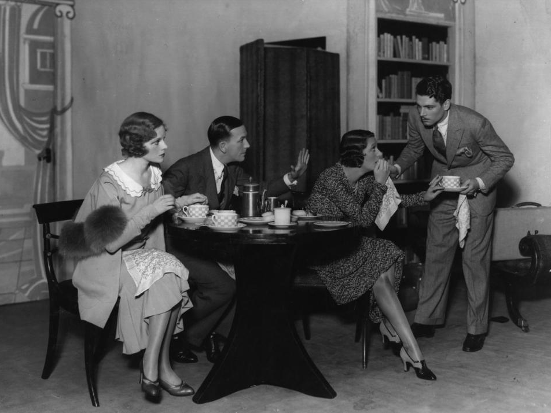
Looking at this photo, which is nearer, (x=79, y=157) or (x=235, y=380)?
(x=235, y=380)

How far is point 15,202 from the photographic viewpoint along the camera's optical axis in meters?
4.57

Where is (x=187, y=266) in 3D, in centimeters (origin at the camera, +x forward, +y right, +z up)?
(324, -45, -31)

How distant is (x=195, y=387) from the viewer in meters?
2.93

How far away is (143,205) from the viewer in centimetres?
283

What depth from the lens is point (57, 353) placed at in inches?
135

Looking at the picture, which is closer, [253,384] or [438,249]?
[253,384]

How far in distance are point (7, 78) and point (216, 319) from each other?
2476 mm

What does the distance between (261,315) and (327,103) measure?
2531mm

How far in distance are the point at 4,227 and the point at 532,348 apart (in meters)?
3.58

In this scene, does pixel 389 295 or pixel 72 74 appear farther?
pixel 72 74

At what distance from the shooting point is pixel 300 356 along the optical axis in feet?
9.09

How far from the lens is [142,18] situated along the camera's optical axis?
486 centimetres

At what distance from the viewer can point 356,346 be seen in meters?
3.51

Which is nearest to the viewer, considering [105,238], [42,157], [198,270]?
[105,238]

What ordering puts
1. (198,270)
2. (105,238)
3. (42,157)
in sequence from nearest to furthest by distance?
(105,238) < (198,270) < (42,157)

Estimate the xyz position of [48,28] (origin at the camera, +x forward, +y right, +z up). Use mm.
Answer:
(4554, -1637, 1283)

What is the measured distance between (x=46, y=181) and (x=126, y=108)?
2.66 ft

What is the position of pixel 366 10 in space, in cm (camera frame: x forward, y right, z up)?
(520, 75, 161)

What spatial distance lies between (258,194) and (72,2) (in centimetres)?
248

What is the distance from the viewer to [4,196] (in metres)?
4.53

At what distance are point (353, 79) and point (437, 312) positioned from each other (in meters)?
2.34

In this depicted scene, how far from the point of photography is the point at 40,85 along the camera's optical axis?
457cm
